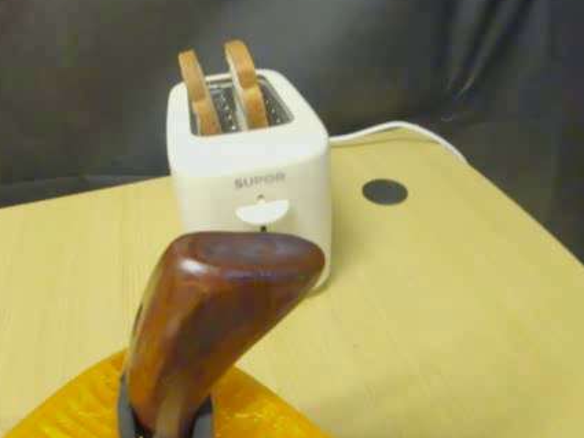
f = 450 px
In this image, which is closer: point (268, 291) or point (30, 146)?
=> point (268, 291)
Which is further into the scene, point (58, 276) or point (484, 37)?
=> point (484, 37)
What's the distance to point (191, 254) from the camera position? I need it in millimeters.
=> 78 millimetres
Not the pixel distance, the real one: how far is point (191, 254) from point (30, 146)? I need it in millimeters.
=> 709 millimetres
